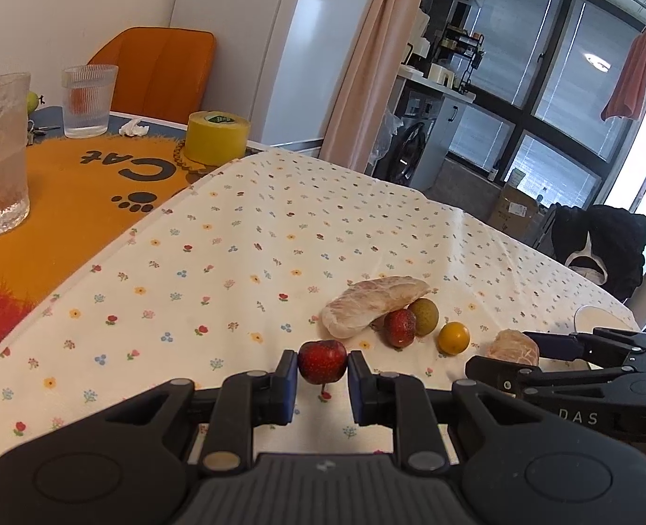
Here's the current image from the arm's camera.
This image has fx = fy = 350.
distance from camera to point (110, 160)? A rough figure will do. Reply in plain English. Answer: Looks like 348 millimeters.
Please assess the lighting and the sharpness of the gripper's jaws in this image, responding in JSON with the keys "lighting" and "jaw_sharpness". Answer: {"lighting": "bright indoor lighting", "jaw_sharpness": "reasonably sharp"}
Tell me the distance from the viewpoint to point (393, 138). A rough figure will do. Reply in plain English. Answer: Close to 1565 millimeters.
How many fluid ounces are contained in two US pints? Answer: 32 US fluid ounces
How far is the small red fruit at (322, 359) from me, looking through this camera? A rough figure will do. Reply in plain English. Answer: Somewhere near 145 millimeters.
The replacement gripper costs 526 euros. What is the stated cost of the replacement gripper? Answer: The replacement gripper costs 526 euros.
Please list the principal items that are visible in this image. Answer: Gripper, small fruits, bread-like pieces, floral tablecloth, glasses, yellow tape roll, orange chair, curtain, windows.
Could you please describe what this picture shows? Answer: A black gripper holds a small red fruit above a table with a floral cloth, where other small fruits and pale bread-like pieces lie, with a room and large windows in the background.
